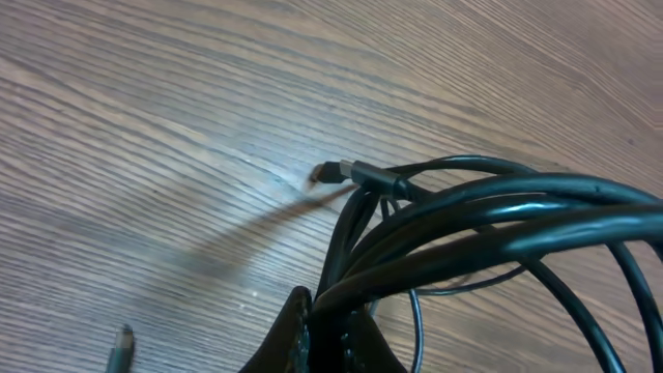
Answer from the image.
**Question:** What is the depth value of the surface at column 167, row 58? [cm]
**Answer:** 21.8 centimeters

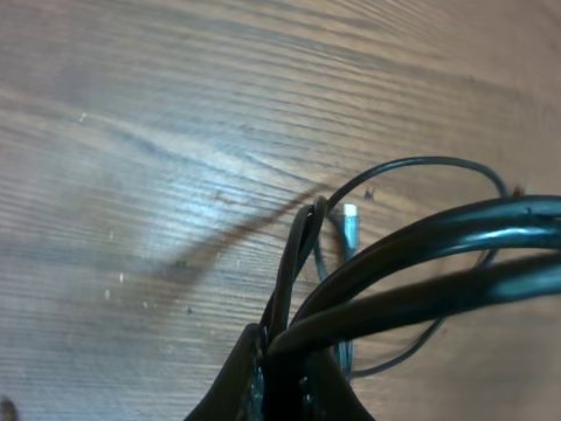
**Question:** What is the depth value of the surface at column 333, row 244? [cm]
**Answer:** 25.1 centimeters

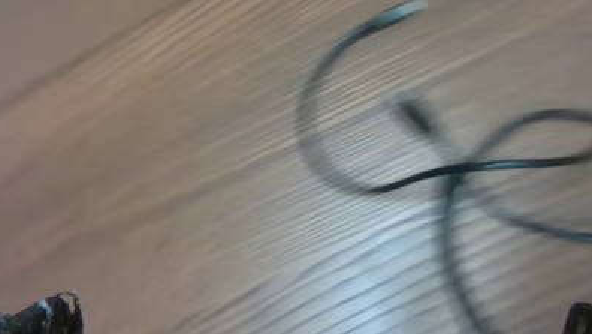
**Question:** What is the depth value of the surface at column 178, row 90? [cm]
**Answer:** 41.9 centimeters

